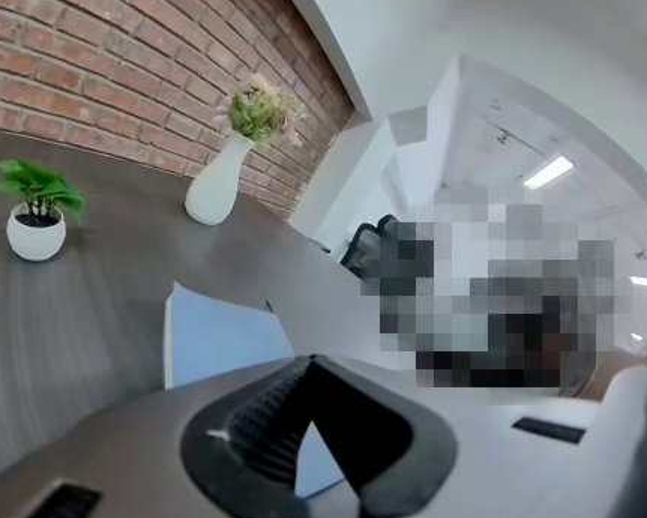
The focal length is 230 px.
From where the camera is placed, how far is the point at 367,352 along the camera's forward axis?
0.390 meters

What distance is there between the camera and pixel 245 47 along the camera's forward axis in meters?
0.513

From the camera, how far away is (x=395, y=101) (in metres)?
1.056

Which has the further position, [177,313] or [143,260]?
[143,260]

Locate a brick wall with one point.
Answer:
(80, 30)

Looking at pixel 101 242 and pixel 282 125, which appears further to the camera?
pixel 282 125

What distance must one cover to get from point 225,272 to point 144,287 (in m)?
0.140

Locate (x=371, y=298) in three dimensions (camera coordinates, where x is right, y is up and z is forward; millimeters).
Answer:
(148, -121, 688)

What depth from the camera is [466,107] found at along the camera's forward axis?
268.9cm

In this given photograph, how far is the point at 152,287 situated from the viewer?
22.0 cm

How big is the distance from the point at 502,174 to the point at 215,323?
4.910 meters

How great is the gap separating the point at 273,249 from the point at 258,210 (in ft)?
1.051

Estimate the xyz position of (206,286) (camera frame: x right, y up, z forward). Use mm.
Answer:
(-161, -38, 287)

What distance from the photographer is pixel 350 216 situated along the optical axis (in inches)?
60.98

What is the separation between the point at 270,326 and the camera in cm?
28.6

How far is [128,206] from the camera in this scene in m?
0.311

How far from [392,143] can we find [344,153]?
42.8 cm

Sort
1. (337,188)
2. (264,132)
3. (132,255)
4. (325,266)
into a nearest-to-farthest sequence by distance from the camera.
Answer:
(132,255), (264,132), (325,266), (337,188)
